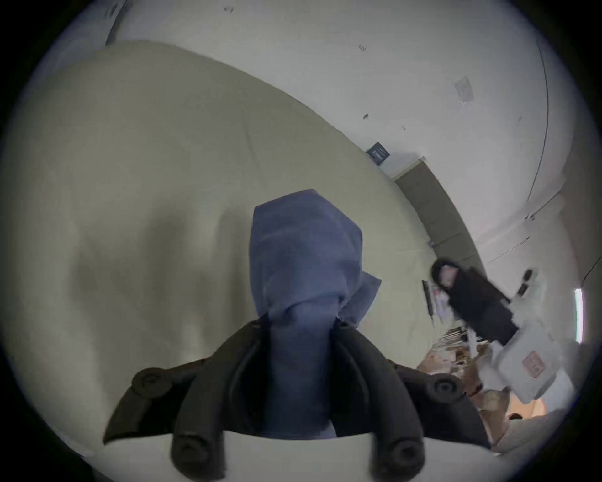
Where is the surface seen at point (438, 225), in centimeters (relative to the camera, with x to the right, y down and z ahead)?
(88.3, -10.7, 92.2)

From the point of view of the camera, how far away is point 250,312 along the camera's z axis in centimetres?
16.7

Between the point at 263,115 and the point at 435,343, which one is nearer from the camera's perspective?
the point at 263,115

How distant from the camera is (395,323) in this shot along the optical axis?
34.1 centimetres

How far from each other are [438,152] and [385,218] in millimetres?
1214

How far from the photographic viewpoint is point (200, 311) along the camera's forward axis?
136 millimetres

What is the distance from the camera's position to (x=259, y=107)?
39.6cm

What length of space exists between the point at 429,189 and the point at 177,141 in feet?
4.542

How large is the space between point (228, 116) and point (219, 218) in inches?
10.02

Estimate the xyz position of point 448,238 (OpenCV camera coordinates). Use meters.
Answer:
(0.909, -0.023, 0.856)

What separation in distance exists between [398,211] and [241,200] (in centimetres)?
80.9

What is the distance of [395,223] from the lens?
64.7cm

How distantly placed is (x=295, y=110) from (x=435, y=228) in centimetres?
104.9

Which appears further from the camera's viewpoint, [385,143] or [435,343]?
[385,143]

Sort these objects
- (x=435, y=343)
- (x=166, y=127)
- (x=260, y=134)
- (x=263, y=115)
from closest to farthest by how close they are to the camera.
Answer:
(x=166, y=127) → (x=260, y=134) → (x=263, y=115) → (x=435, y=343)

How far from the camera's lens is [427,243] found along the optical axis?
89.3cm

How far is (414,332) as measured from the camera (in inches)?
15.40

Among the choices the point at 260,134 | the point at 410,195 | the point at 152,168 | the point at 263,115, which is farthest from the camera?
the point at 410,195

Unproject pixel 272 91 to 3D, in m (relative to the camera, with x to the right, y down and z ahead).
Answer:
(-0.124, -0.650, 0.585)

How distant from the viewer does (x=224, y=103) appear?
0.298 meters

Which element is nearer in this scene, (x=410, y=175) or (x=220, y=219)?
(x=220, y=219)

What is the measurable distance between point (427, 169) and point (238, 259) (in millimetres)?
1448

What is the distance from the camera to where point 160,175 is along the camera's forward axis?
15.4cm
